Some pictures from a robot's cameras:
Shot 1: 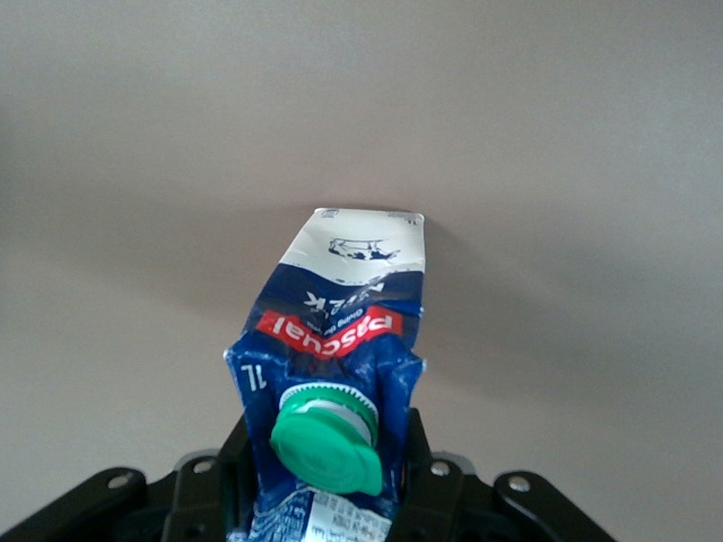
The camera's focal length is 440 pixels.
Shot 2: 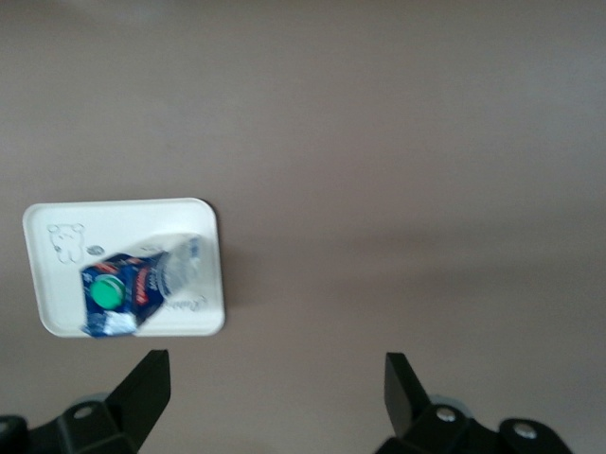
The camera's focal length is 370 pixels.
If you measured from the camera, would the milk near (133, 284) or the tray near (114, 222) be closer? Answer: The milk.
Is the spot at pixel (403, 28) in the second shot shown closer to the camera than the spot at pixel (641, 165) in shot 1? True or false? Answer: False.
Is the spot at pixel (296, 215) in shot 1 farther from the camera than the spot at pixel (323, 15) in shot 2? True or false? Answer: False.
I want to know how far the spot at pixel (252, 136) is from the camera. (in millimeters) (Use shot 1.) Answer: 296mm.
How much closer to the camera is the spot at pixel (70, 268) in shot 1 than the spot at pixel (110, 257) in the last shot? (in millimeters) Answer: 81mm.
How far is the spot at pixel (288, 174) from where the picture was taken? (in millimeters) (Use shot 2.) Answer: 546mm.
